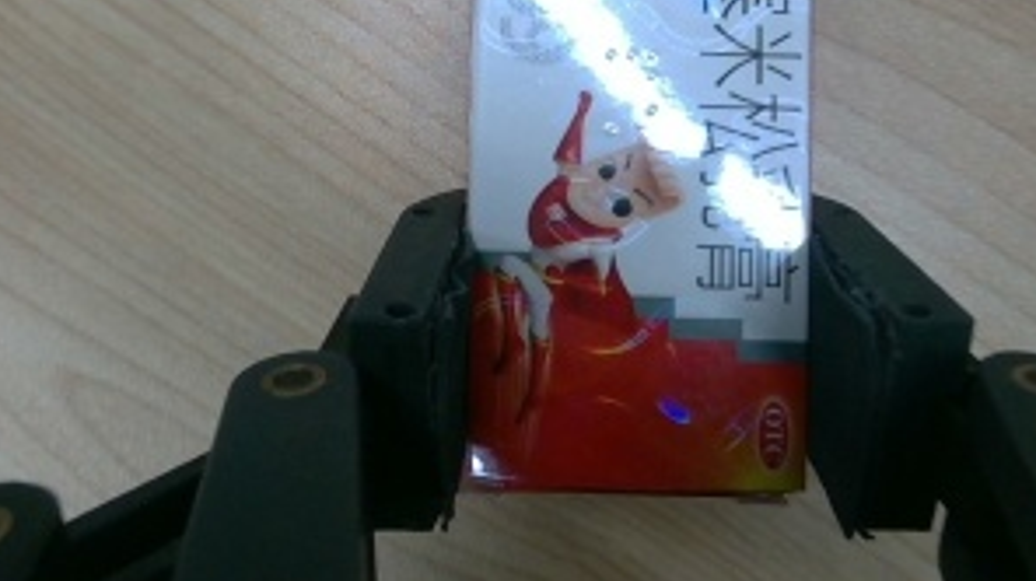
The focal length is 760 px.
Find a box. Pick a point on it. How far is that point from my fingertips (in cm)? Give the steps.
Where the fingertips would meet: at (615, 243), depth ≈ 11.2 cm
Box: at (642, 12), depth ≈ 8.9 cm
Ahead = object depth - fingertip depth = 8.9 - 11.2 = -2.3 cm
Right of the fingertips ≈ 0.1 cm
Down from the fingertips ≈ -2.8 cm
Straight-line distance = √(ahead² + right² + down²) = √((-2.3)² + 0.1² + (-2.8)²) = 3.6 cm
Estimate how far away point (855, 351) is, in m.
0.08
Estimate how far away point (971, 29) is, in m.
0.12
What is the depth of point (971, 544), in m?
0.07
